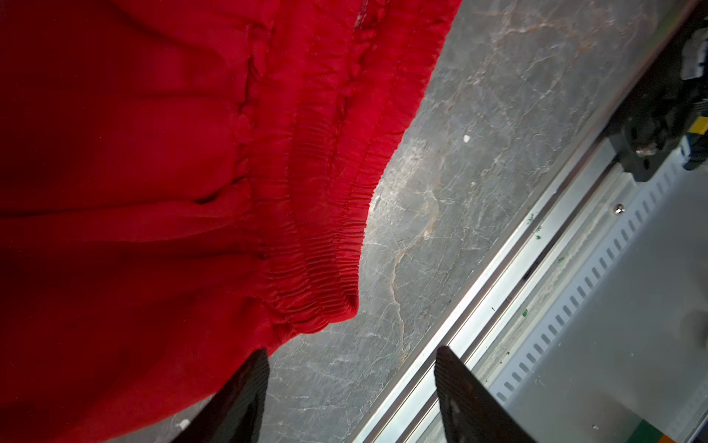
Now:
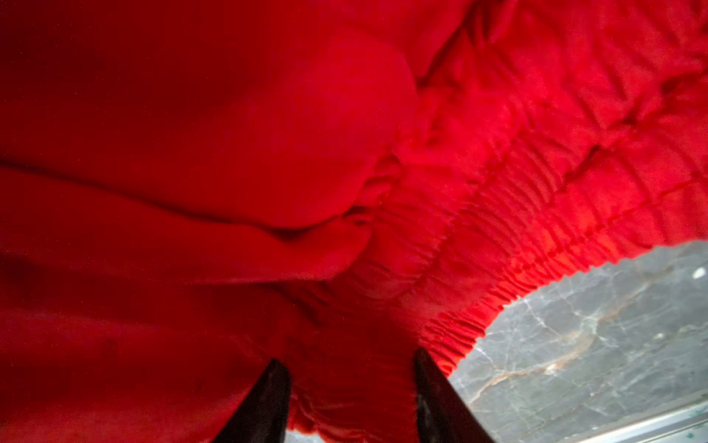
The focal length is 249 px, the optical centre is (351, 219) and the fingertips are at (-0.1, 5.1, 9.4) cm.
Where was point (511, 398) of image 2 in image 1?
[416, 267]
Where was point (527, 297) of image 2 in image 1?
[377, 193]
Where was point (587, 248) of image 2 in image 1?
[376, 147]
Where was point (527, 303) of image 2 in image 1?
[384, 199]
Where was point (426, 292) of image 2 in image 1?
[300, 203]
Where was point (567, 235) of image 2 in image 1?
[360, 148]
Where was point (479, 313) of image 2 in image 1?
[355, 214]
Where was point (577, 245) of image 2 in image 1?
[370, 148]
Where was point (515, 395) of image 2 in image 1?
[417, 263]
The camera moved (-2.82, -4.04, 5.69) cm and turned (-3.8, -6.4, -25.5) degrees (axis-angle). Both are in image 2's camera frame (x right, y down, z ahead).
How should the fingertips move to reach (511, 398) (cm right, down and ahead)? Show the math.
Same point in image 1: (416, 267)
Lens distortion: small
With the camera's turn undone = (416, 267) rotated by (3.8, 6.4, 25.5) degrees = (420, 281)
Parallax in y = 281 - 398 = -117 px
Pixels from centre = 281 - 219 = 62 px
Depth = (focal length × move down - pixels from centre × move ahead) / parallax = (249 × (-4.04) - 62 × 5.69) / (-117) = (-1005.96 - 352.78) / (-117) = -1358.74 / (-117) = 11.6 cm
Right of the camera ≈ 7.5 cm
Down from the camera ≈ 7.8 cm
From the fingertips = (right, down, depth) - fingertips = (7.5, 7.8, 11.6) - (-0.1, 5.1, 9.4) = (7.6, 2.7, 2.2) cm
Would closing now pinch that exact spot? no
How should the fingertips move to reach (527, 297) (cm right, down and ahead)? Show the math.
Same point in image 1: (377, 193)
Lens distortion: small
With the camera's turn undone = (377, 193) rotated by (3.8, 6.4, 25.5) degrees = (418, 196)
Parallax in x = 418 - 527 = -109 px
Pixels from centre = 418 - 351 = 67 px
Depth = (focal length × move right - pixels from centre × move ahead) / parallax = (249 × (-2.82) - 67 × 5.69) / (-109) = (-702.18 - 381.23) / (-109) = -1083.41 / (-109) = 9.9 cm
Right of the camera ≈ 7.0 cm
Down from the camera ≈ 2.9 cm
From the fingertips = (right, down, depth) - fingertips = (7.0, 2.9, 9.9) - (-0.1, 5.1, 9.4) = (7.1, -2.2, 0.5) cm
Would closing now pinch that exact spot? no
